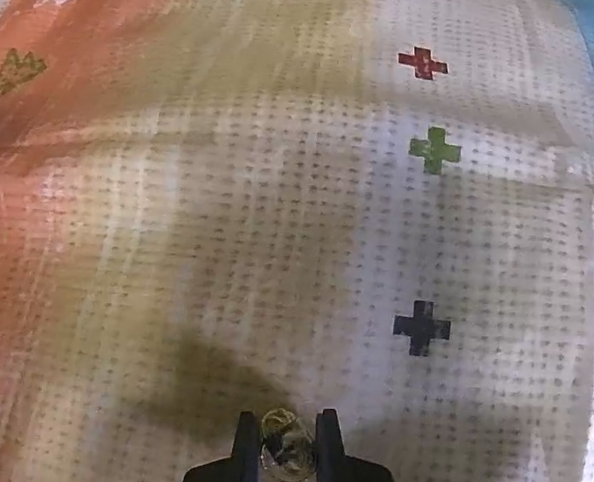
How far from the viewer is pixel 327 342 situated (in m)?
0.129

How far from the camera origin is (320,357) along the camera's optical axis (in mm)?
128

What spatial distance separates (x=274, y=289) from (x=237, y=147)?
4.8 centimetres

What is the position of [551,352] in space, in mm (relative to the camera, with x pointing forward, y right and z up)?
(122, 74, -30)

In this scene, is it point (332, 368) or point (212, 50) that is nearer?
point (332, 368)

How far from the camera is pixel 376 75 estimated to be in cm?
17.3

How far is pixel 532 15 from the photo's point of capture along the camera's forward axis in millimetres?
201

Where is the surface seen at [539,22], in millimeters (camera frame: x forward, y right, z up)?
(199, 118, 113)

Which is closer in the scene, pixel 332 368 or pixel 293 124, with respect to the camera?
pixel 332 368

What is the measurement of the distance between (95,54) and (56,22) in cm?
5.0

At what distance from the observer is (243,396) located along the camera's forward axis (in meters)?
0.124

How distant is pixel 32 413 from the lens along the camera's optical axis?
121 millimetres

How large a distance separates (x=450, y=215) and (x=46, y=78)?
0.176 meters

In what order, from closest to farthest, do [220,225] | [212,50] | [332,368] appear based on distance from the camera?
[332,368] < [220,225] < [212,50]

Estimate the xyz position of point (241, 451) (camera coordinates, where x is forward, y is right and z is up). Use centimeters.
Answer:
(9.4, -1.2, -4.4)

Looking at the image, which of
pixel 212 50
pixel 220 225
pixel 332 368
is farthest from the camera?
pixel 212 50

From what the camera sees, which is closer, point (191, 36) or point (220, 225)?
point (220, 225)

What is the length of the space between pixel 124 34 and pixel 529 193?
178 millimetres

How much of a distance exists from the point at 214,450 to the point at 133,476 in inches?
0.96

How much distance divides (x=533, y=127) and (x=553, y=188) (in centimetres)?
3.2

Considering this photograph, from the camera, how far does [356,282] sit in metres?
0.136

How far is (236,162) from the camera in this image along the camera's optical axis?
0.150 meters

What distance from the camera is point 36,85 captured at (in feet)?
0.601
